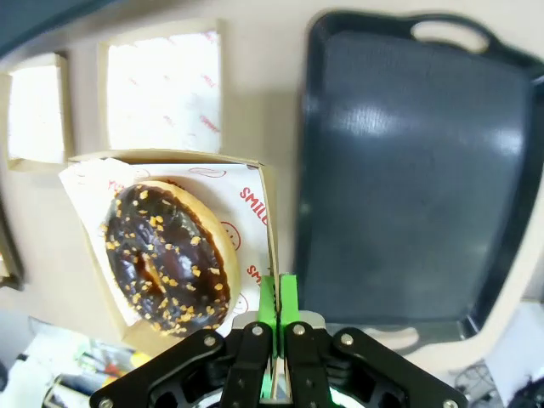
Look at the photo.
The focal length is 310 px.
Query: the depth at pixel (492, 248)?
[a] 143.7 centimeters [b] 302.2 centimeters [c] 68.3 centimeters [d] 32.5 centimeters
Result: [d] 32.5 centimeters
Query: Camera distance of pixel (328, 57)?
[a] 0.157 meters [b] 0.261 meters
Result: [b] 0.261 meters
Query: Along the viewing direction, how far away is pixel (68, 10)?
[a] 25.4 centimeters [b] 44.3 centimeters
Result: [a] 25.4 centimeters
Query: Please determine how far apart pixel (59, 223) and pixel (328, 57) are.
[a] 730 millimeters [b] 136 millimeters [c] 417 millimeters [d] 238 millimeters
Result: [c] 417 millimeters
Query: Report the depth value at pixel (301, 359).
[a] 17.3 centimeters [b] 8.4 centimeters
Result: [b] 8.4 centimeters
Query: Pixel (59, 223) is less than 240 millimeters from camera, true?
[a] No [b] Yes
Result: [a] No
